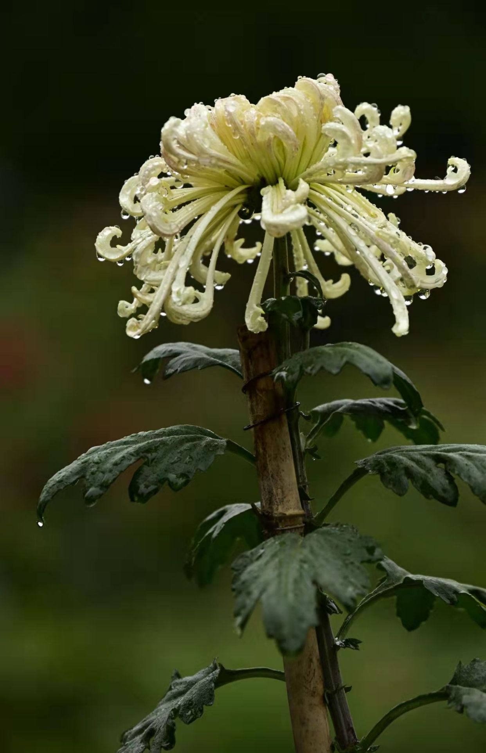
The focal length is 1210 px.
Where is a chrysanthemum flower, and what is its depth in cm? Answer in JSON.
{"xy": [279, 191], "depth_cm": 42.6}
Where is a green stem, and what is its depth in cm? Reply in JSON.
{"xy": [286, 353], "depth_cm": 44.8}
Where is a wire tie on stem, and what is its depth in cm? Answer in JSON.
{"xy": [272, 416], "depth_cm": 44.0}
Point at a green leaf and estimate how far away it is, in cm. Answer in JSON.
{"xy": [155, 468], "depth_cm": 42.9}
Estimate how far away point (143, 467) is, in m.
0.43
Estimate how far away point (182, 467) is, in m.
0.43
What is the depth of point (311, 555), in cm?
38.7
